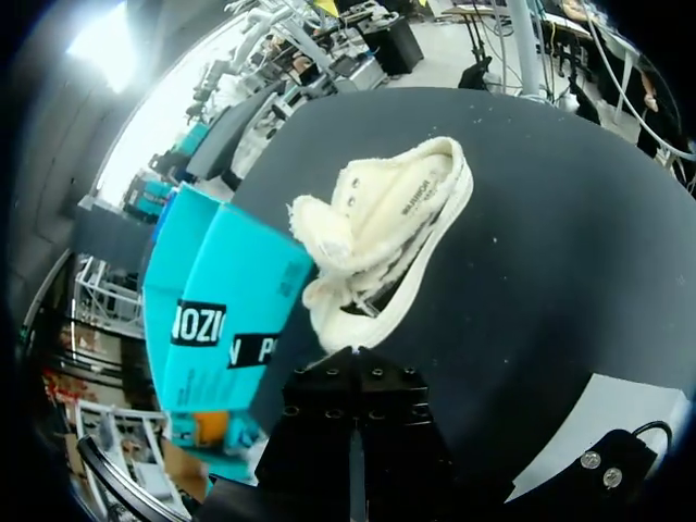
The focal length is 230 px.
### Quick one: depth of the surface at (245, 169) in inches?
105.3in

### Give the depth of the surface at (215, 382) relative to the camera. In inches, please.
9.4in

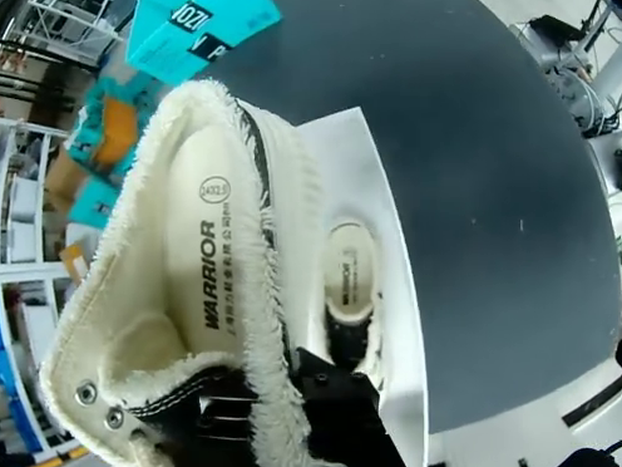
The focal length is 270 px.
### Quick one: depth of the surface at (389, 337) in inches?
12.5in

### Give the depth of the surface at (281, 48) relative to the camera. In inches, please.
15.9in

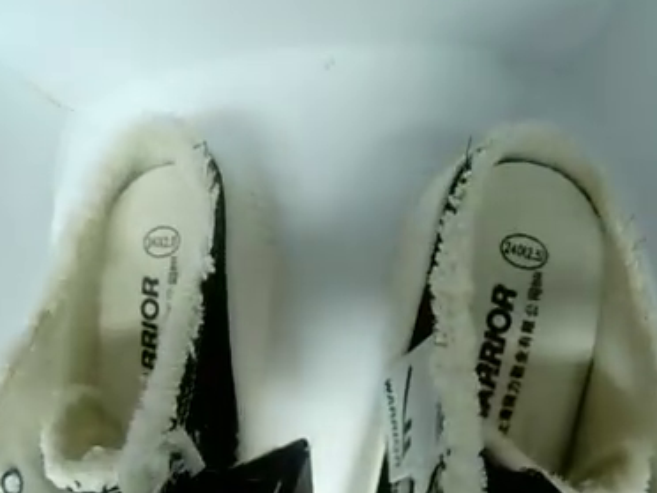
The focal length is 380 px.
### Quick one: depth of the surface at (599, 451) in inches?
3.3in

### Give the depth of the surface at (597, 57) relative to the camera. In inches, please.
6.3in

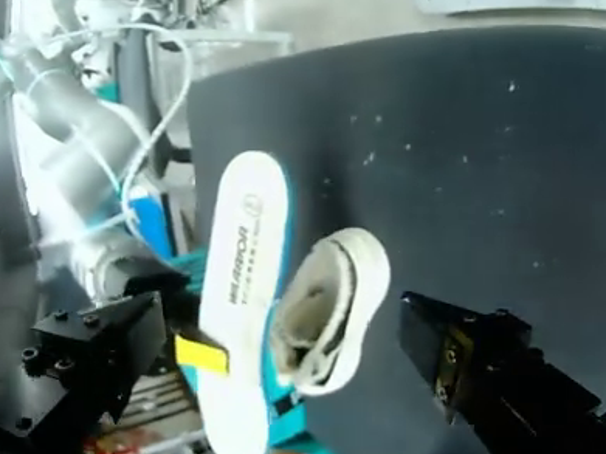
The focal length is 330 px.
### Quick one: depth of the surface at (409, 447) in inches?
13.3in

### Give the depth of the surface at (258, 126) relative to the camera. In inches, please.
17.5in

